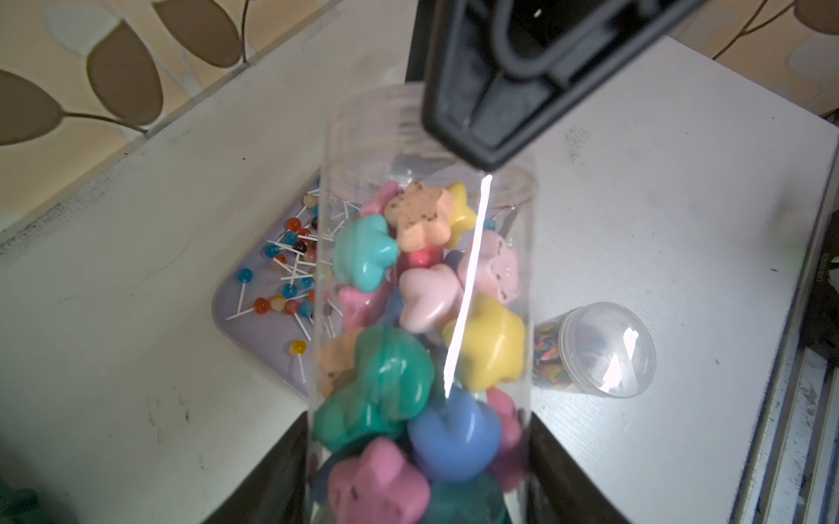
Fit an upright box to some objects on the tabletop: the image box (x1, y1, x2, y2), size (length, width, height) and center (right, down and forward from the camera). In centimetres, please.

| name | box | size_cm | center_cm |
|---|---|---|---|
| small clear container | [533, 302, 656, 398] | [5.4, 5.3, 12.0] | [11.6, 7.1, 23.9] |

